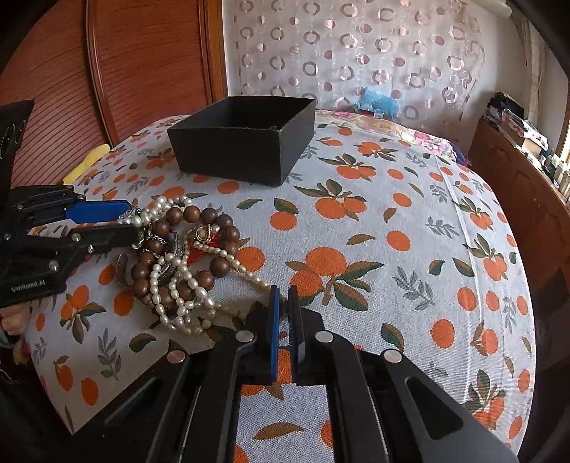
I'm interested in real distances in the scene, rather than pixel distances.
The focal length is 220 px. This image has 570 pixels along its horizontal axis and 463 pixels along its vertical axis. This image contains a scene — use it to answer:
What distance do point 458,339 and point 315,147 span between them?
9.96 inches

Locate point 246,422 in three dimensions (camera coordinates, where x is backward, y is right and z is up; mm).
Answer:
(-83, -19, -94)

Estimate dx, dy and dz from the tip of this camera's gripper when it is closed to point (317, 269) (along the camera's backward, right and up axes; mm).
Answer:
(-15, 21, 17)

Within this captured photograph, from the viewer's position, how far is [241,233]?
0.166m

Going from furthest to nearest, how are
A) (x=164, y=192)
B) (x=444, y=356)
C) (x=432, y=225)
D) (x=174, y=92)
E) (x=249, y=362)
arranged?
(x=174, y=92) > (x=164, y=192) > (x=432, y=225) > (x=444, y=356) > (x=249, y=362)

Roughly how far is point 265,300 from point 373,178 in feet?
0.550

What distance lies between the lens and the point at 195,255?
149 mm

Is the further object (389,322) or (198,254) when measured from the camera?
(198,254)

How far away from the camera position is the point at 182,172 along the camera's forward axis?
0.229 meters

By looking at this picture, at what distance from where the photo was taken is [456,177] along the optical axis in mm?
228

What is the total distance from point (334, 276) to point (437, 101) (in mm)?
2087

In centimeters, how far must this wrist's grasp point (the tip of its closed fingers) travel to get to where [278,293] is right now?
1.9

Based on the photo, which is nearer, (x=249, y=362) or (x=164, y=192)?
(x=249, y=362)

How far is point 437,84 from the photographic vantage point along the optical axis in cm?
114.2

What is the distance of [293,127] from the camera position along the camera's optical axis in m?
0.184

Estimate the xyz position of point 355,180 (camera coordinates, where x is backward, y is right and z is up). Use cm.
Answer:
(-20.9, 7.2, 6.0)

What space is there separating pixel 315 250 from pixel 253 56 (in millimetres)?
2306

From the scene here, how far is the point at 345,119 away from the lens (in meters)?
1.107

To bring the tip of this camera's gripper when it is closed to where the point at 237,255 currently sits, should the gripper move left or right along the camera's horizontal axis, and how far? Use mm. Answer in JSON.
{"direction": "left", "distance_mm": 34}

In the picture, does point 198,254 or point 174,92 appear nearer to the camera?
point 198,254

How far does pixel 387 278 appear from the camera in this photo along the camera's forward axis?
13.7cm

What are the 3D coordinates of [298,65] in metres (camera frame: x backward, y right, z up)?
(-1.531, 0.135, 1.597)

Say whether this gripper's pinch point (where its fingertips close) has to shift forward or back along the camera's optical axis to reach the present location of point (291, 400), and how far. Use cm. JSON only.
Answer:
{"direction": "back", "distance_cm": 3.7}

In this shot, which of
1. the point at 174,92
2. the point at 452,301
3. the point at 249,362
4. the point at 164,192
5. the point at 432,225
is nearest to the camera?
the point at 249,362

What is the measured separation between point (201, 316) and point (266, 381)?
7.5 cm

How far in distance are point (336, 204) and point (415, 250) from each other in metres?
0.078

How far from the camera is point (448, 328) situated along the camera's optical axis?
0.109 meters
